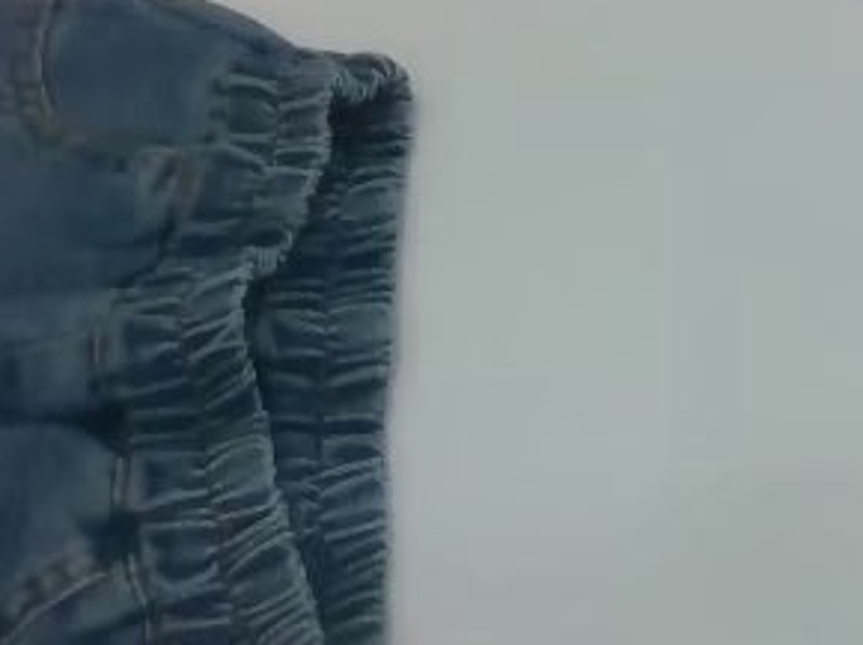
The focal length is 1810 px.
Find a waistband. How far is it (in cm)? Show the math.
Pixel: (269, 441)
Edge pixels: (122, 415), (381, 428)
Apparent size = √((381 − 122)² + (428 − 415)²) = 259 px
Actual size ≈ 6.9 cm
Distance = focal length × actual size ÷ apparent size = 1810 × 6.9 ÷ 259 = 48.2 cm
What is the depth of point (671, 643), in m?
0.445
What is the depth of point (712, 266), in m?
0.501
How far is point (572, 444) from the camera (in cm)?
47.9
